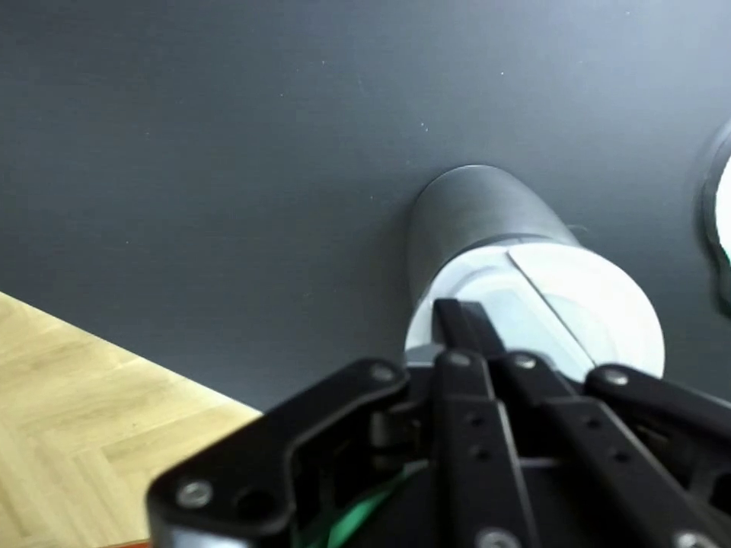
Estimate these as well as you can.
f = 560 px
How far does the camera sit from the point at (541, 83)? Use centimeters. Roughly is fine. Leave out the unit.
39

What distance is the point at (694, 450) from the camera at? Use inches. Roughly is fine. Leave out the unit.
4

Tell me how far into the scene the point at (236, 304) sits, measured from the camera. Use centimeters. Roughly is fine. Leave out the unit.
46

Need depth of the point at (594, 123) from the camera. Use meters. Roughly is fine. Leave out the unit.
0.39

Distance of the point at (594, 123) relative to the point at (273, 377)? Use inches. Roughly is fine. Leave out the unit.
13

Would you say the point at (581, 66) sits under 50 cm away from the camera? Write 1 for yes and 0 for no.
1

